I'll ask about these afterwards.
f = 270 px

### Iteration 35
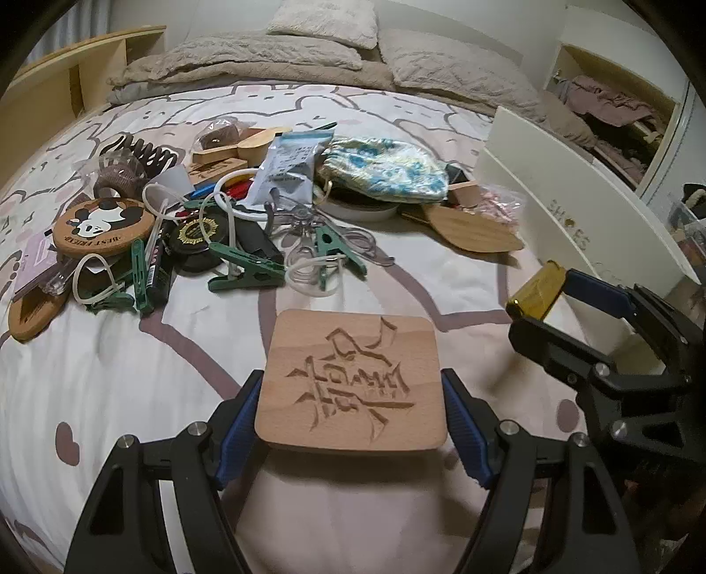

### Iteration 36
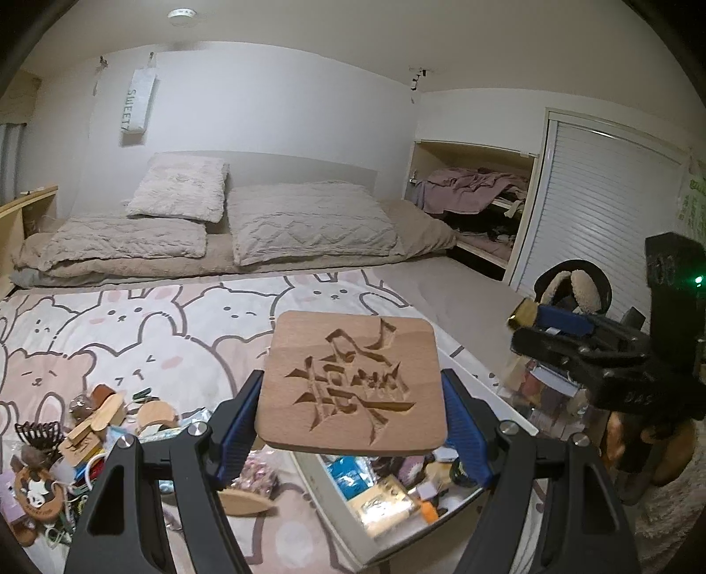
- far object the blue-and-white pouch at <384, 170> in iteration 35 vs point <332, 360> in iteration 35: The blue-and-white pouch at <384, 170> in iteration 35
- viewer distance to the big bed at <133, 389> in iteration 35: 4.4 inches
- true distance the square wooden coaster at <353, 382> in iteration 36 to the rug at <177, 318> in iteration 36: 24.6 inches
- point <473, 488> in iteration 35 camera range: 4.2 inches
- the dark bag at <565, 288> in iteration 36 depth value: 16.7 inches
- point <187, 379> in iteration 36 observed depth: 16.4 inches
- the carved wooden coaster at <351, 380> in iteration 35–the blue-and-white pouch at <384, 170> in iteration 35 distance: 7.1 inches
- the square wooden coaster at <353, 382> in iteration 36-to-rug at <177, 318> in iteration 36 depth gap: 18.1 inches
